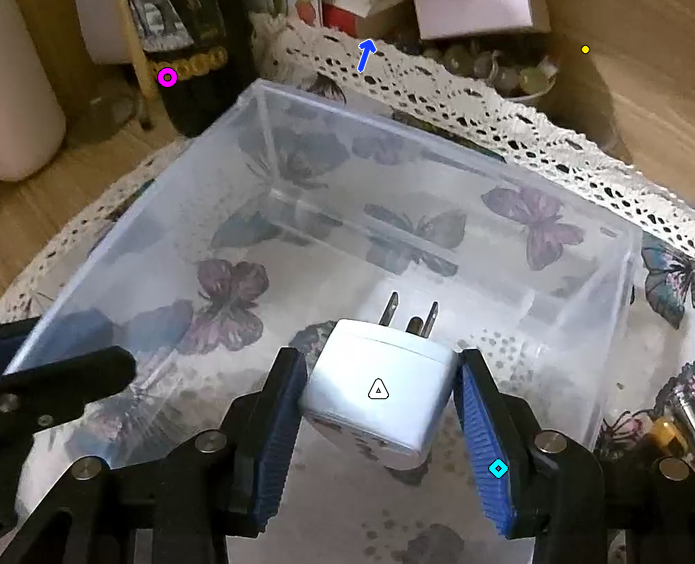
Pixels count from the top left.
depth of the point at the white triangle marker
The depth of the point at the white triangle marker is 10.1 cm.

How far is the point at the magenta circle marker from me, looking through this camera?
Seen from the camera, the point at the magenta circle marker lies at a depth of 23.1 cm.

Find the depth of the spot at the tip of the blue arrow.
The estimated depth of the spot at the tip of the blue arrow from the camera is 22.5 cm.

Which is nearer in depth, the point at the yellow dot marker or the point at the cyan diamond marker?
In this photo, of the point at the yellow dot marker and the point at the cyan diamond marker, the one closer to the camera is the point at the cyan diamond marker.

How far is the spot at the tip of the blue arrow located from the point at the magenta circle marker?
From the spot at the tip of the blue arrow to the point at the magenta circle marker it is 12.9 cm.

